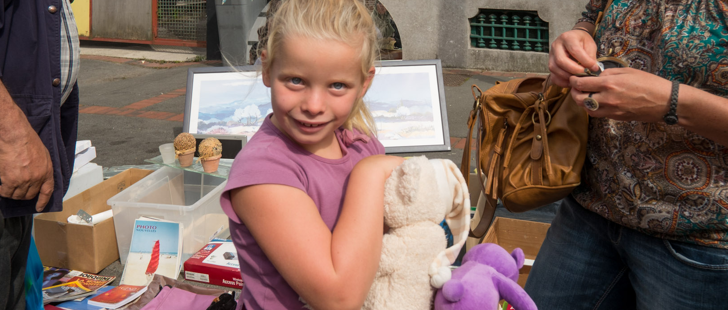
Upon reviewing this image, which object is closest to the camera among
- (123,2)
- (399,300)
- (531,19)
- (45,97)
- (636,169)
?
(399,300)

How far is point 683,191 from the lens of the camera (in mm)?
1270

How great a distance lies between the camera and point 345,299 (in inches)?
39.2

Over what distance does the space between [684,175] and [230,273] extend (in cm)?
238

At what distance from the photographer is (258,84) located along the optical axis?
13.4 feet

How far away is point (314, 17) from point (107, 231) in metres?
2.64

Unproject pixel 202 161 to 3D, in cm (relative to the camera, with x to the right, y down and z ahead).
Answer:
(-99, 4, 349)

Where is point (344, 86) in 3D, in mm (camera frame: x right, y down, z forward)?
(-39, -137, 1131)

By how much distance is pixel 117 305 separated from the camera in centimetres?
281

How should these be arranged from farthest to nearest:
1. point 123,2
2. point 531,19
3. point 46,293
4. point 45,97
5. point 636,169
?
point 123,2 → point 531,19 → point 46,293 → point 45,97 → point 636,169

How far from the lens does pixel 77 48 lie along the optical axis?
1862 mm

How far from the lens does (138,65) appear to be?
9.53 m

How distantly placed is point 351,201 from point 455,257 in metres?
0.25

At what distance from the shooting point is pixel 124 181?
367cm

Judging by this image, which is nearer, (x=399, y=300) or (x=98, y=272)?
(x=399, y=300)

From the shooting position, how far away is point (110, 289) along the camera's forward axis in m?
3.03

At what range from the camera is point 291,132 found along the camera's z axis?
1118mm

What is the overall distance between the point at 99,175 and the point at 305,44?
2932 millimetres

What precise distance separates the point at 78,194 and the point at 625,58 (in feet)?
9.65

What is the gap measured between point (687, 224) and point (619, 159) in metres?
0.21

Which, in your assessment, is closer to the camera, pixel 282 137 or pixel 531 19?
pixel 282 137

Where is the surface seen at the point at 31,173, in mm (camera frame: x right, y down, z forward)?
(-952, 52, 1638)

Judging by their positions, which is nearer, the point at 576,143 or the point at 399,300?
the point at 399,300
